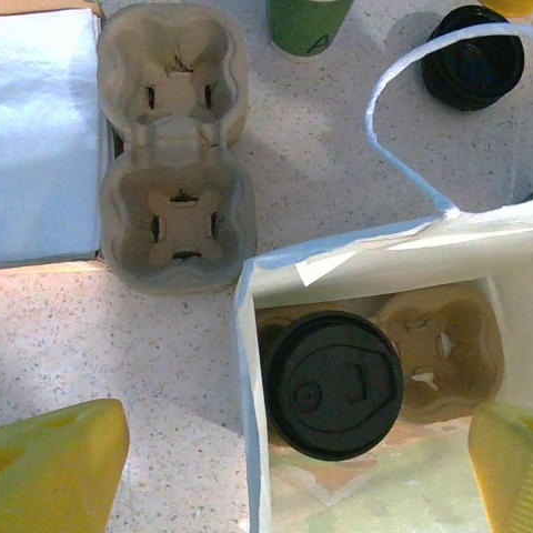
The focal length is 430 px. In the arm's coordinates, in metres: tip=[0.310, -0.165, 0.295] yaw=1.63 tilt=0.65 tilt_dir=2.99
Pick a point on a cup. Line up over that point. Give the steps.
Cup: at (304, 27)
Going straight down, the gripper lands at: (246, 356)
Error right in the image ≈ 0.040 m
Error up in the image ≈ 0.268 m
Image right, in the arm's axes = (cos(yaw), sin(yaw)) = (cos(1.63), sin(1.63)) = (-0.059, 0.998)
Image up, in the arm's axes = (-sin(yaw), cos(yaw)) = (-0.998, -0.059)
Move = error right * image right + error up * image up = 0.040 * (-0.059, 0.998) + 0.268 * (-0.998, -0.059) = (-0.270, 0.024) m
New position = tip + move = (0.310, -0.165) + (-0.270, 0.024) = (0.040, -0.141) m
Distance to move = sqrt((-0.270)^2 + 0.024^2) = 0.271 m
Lined up before the move (within 0.02 m)? 0.271 >= 0.02, so no
